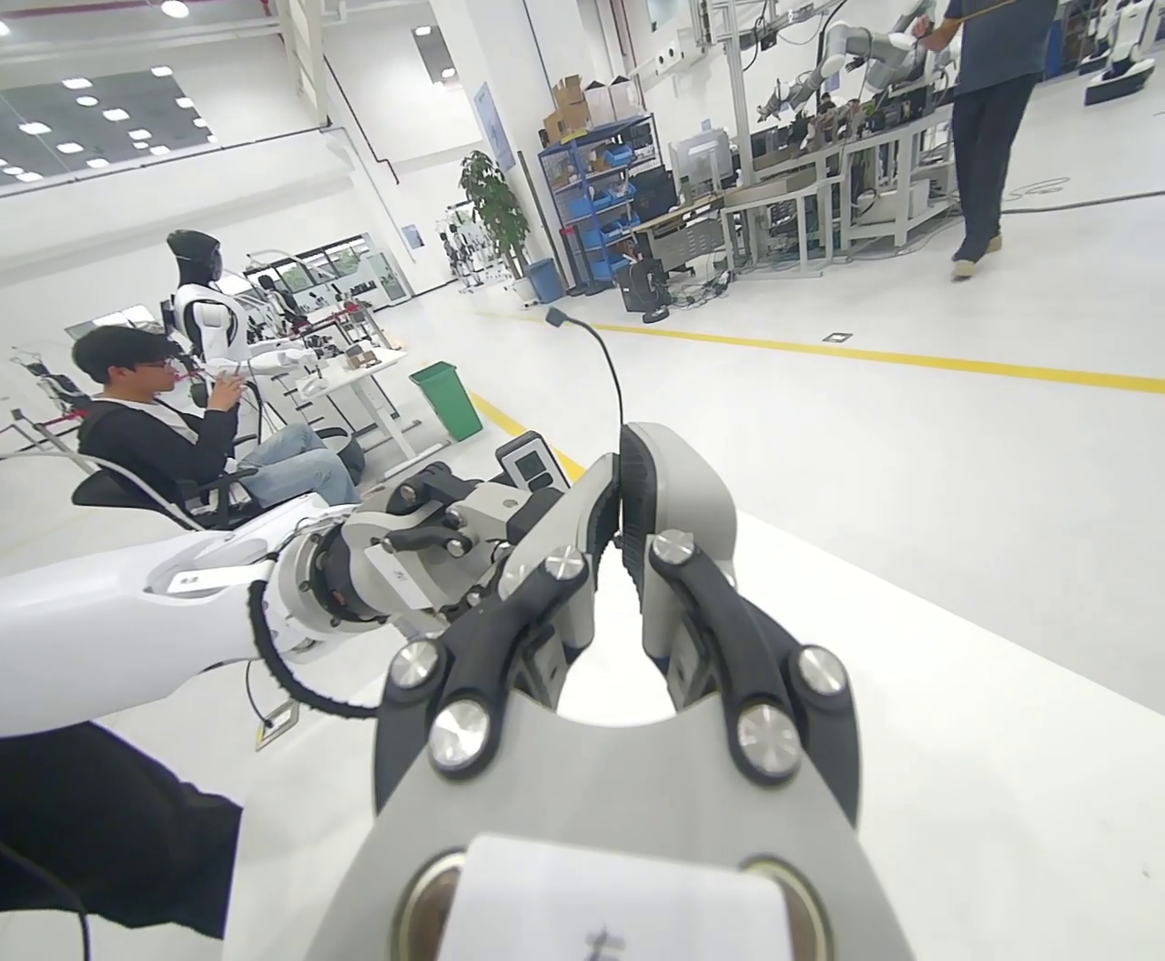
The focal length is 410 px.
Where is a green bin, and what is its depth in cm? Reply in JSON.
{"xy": [439, 381], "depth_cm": 245.5}
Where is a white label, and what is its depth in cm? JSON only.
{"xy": [528, 899], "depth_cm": 4.3}
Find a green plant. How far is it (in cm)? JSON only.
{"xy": [483, 181], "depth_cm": 476.6}
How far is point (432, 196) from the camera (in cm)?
589.6
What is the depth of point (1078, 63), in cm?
443.2
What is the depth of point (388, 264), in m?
5.936
